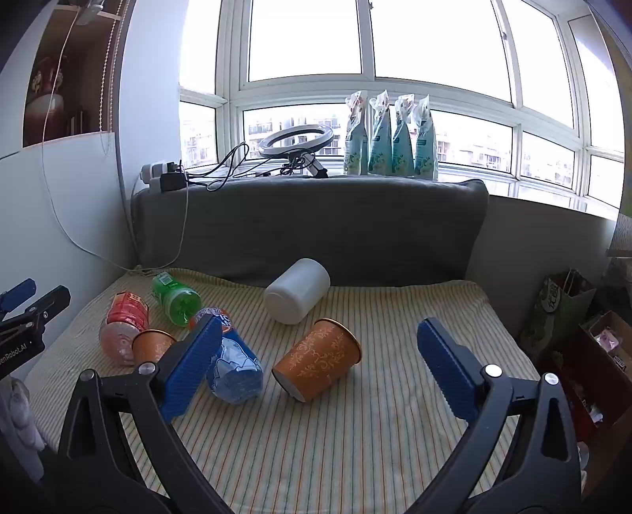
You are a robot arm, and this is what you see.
Guess how far point (306, 132) is from the lens.
[a] 78.6 cm
[b] 160.4 cm
[a]
Guess how far point (311, 437) is from the lens.
[a] 13.2 cm
[b] 18.9 cm
[b]
How far into the scene is point (277, 156), counting from the camera?
[a] 124.2 cm
[b] 65.5 cm
[b]
So how far away from us is point (329, 290) in this picture?
[a] 44.6 cm
[b] 24.2 cm
[c] 82.2 cm
[d] 13.1 cm
[a]
Please compute the straight-line distance between point (343, 390) and point (329, 290).
[a] 10.8 cm
[b] 21.9 cm
[c] 44.3 cm
[d] 89.6 cm
[b]
So how far away from us is point (450, 274) in this picture?
[a] 96.2 cm
[b] 46.4 cm
[c] 199.0 cm
[b]
So which is further, point (410, 74) or point (343, 390)?
[a] point (410, 74)
[b] point (343, 390)
[a]
